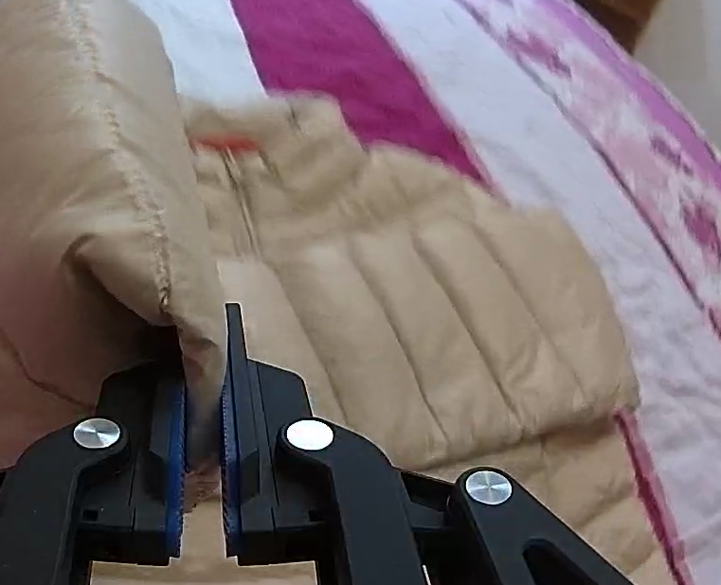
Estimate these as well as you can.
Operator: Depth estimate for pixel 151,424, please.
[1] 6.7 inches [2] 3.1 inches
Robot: 2
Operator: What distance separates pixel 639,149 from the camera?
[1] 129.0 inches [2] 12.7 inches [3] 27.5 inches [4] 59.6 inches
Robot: 3
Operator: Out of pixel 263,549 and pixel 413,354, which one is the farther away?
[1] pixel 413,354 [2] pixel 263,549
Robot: 1
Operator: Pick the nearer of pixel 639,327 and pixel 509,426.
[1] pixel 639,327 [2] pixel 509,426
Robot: 2
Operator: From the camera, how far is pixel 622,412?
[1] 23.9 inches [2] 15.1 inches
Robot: 2
